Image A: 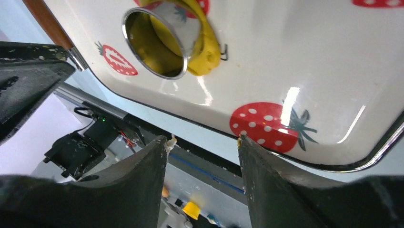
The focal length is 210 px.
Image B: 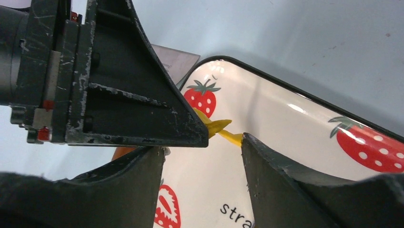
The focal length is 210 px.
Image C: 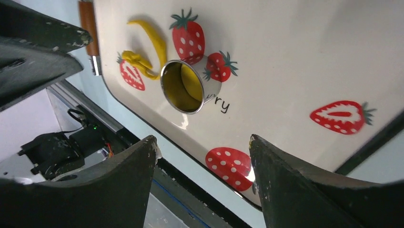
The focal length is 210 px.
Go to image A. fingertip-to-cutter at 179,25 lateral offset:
0.6in to the left
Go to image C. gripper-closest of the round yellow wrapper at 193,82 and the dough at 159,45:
The round yellow wrapper
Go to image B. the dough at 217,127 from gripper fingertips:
0.6in
